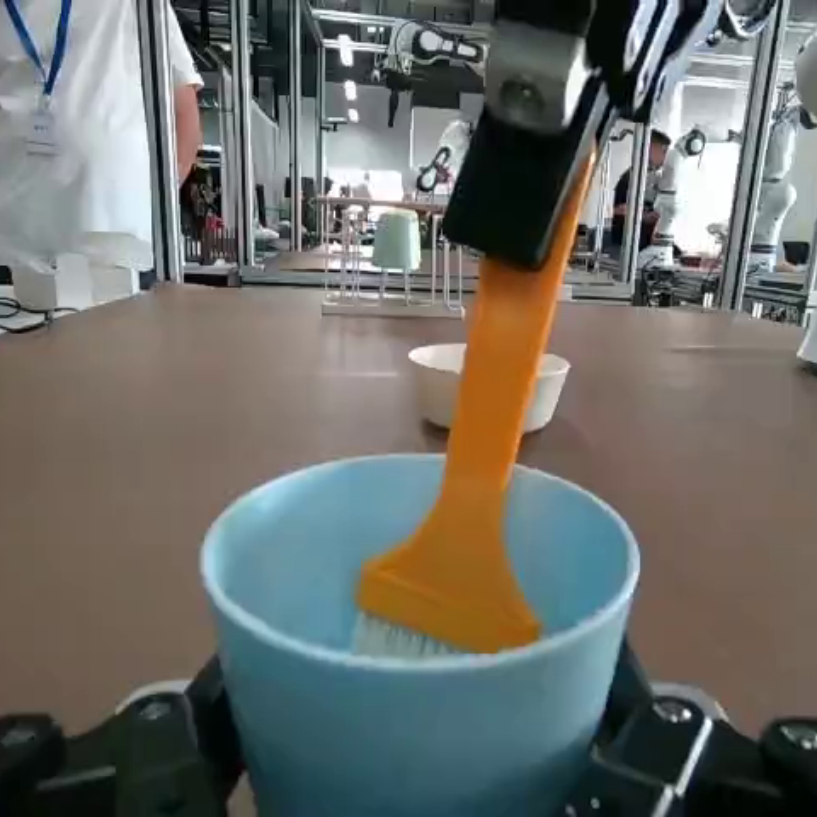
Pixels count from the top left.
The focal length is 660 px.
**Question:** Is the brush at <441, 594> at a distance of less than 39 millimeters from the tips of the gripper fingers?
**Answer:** Yes

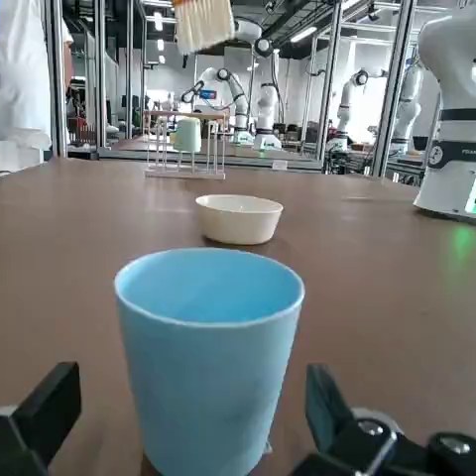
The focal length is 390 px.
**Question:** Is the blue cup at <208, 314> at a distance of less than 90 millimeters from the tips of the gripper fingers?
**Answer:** Yes

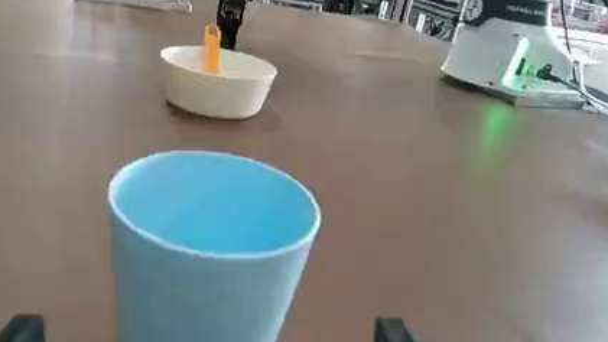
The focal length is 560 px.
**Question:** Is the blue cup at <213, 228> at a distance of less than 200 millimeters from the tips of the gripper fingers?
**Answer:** Yes

